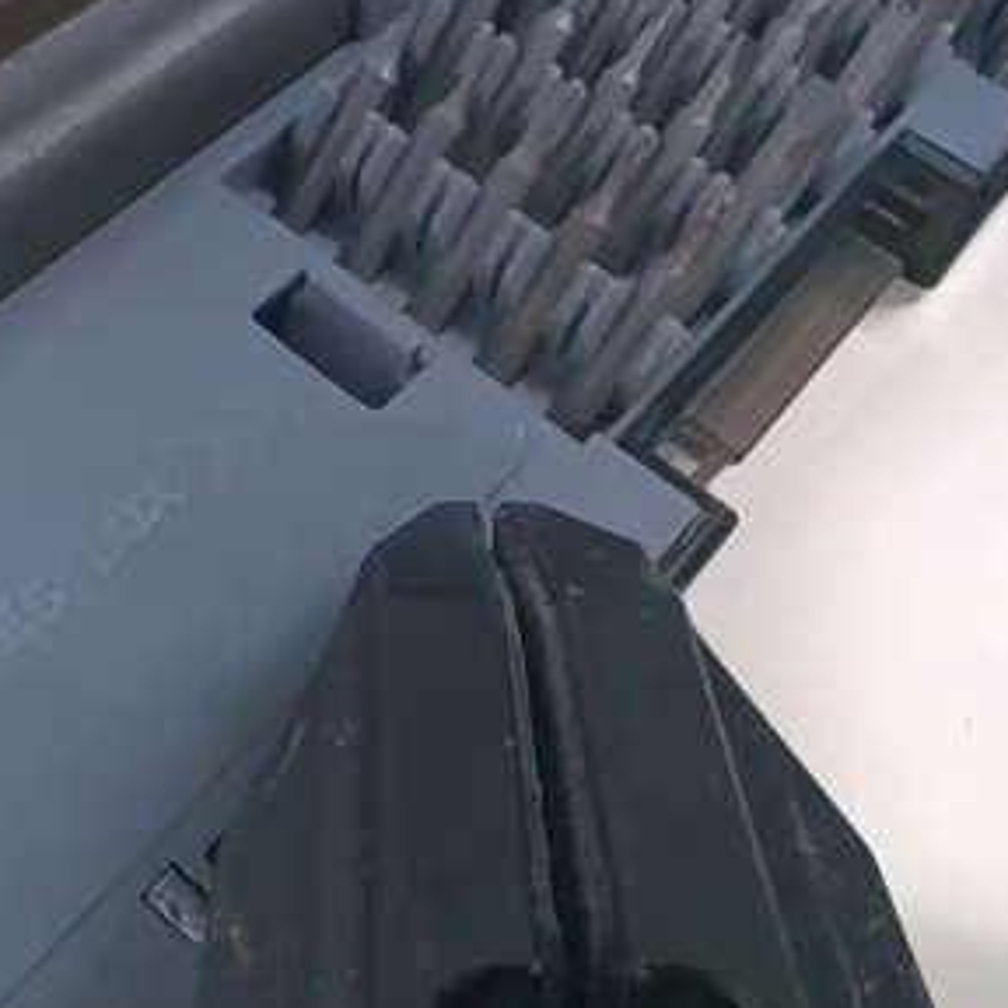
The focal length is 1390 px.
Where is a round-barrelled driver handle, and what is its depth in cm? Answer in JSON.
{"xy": [134, 89], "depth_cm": 12.3}
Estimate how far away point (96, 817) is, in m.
0.094
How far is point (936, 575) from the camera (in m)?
0.131
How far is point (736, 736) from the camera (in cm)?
6.9
